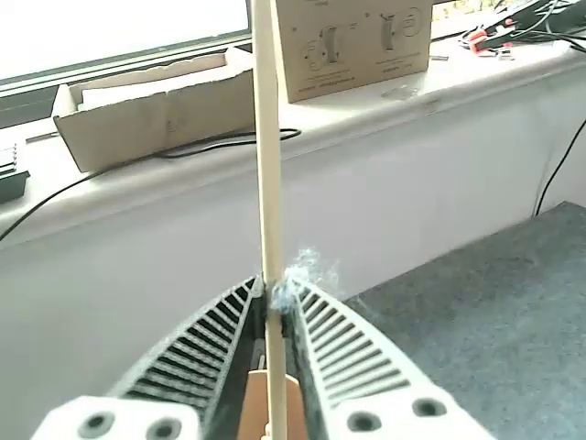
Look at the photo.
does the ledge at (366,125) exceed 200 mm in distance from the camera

yes

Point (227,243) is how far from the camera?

43.5 cm or so.

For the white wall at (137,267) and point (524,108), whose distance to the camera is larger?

Point (524,108) is farther.

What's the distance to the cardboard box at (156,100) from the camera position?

34.7 cm or so.

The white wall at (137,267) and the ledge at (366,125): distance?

Approximately 26.8 cm.

